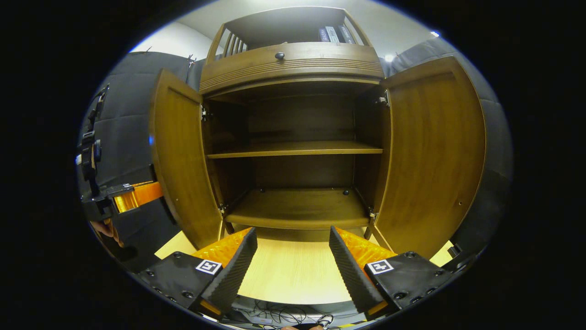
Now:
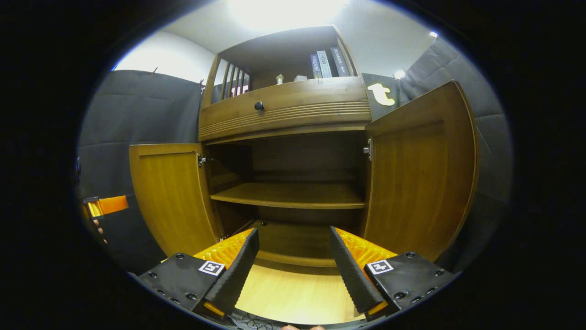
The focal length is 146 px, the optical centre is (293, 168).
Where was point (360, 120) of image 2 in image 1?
[374, 76]
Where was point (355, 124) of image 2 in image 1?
[370, 78]
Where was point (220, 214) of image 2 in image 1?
[218, 179]
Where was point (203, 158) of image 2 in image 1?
[203, 112]
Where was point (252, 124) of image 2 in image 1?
[270, 72]
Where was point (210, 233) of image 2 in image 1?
[209, 202]
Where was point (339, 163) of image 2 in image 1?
[339, 124]
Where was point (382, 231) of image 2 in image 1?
[410, 164]
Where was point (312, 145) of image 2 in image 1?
[313, 106]
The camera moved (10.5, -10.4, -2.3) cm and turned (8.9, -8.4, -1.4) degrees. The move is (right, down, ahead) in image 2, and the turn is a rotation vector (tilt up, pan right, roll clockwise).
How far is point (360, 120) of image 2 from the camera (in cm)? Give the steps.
Match in image 1: (374, 76)
Lens distortion: too large to triangulate
Depth ≈ 30.2 cm
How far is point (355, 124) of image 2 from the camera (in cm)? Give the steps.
Match in image 1: (370, 78)
Lens distortion: too large to triangulate
Depth ≈ 31.2 cm
